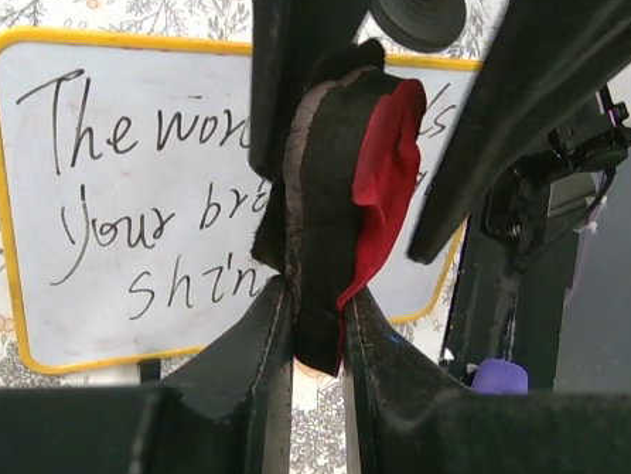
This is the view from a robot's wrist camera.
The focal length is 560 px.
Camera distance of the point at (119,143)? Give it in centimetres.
Close to 28.2 cm.
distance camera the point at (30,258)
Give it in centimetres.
The camera is 30.0 cm from the point at (30,258).
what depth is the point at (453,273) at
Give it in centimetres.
Looks like 50.4 cm.
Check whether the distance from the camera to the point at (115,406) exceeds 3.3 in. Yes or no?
No
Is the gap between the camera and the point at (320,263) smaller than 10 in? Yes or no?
Yes
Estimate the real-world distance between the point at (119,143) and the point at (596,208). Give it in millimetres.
About 504 mm.
